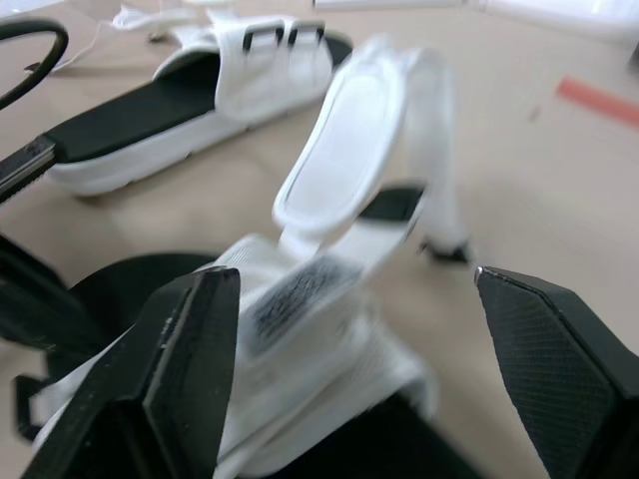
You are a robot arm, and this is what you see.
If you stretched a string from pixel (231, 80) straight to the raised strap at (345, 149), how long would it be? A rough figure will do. 13cm
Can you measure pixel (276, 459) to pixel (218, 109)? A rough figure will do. 22cm
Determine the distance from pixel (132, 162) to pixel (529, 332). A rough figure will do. 24cm
